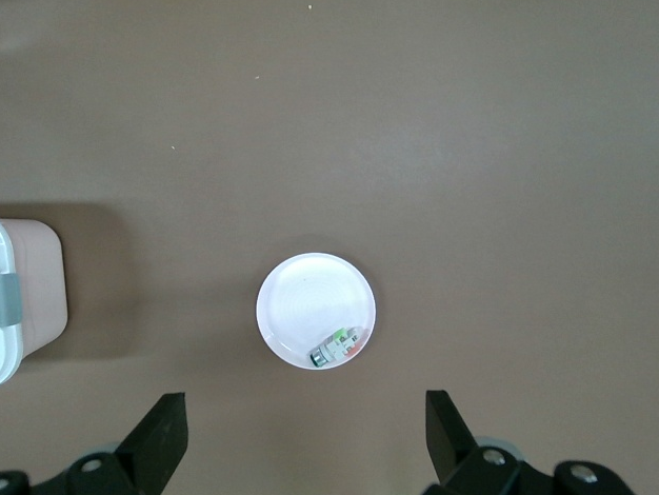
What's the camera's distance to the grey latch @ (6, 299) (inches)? 19.8
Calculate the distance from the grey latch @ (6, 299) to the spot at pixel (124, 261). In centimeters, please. 17.1
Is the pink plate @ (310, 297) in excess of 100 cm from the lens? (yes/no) no
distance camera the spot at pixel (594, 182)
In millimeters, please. 614
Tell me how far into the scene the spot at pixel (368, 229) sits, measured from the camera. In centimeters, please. 63.3
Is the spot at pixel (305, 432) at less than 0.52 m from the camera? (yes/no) no
